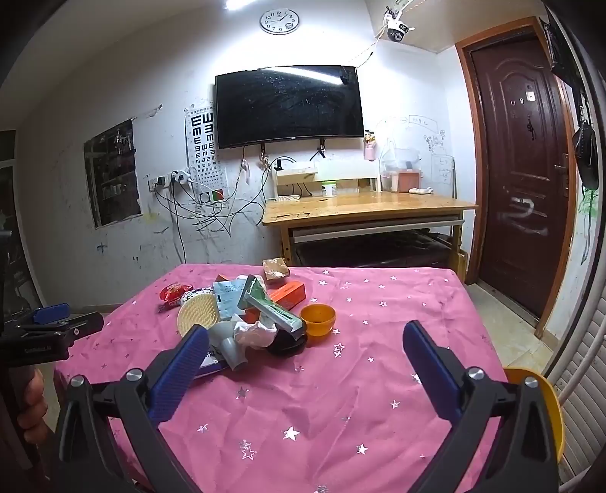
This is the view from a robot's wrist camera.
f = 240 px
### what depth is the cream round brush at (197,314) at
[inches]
9.9 inches.

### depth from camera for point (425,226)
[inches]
40.1 inches.

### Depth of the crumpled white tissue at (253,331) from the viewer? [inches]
7.8 inches.

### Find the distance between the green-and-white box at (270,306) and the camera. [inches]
9.5 inches.

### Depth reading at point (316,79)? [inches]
50.2 inches.

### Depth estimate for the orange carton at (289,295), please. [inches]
11.8 inches.

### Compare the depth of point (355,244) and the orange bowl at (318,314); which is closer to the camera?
The orange bowl at (318,314).

